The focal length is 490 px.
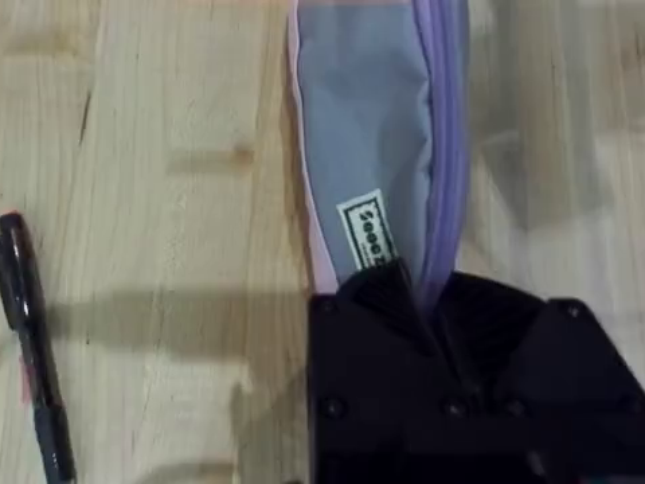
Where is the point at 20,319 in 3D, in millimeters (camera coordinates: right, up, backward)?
(-141, -36, -222)

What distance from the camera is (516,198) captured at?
0.293 meters

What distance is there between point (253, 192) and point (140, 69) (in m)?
0.095

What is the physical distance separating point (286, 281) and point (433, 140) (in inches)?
4.36

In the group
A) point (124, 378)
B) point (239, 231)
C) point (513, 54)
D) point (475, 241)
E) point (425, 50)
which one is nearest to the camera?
point (425, 50)

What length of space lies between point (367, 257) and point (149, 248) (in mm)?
117

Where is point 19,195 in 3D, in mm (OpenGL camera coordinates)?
(-154, 24, -242)

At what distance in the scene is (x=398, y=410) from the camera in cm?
12.4

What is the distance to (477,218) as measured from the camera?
28.5 centimetres

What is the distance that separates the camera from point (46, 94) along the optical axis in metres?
0.257

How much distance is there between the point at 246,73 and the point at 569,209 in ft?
0.674

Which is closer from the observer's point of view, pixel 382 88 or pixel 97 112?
pixel 382 88

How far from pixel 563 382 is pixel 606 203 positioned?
207mm

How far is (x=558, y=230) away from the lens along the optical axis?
293mm

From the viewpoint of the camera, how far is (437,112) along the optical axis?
184 mm

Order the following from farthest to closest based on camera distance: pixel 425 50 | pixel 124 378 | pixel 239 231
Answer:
pixel 239 231 > pixel 124 378 > pixel 425 50

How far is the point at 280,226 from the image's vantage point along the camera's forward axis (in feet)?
0.863

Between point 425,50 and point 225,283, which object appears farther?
point 225,283

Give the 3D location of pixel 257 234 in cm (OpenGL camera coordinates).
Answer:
(-3.5, 0.4, -26.0)

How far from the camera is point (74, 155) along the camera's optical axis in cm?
25.2

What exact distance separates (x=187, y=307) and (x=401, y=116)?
0.454 ft

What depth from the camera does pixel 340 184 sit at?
0.673 feet

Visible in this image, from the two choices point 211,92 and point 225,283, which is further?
point 211,92
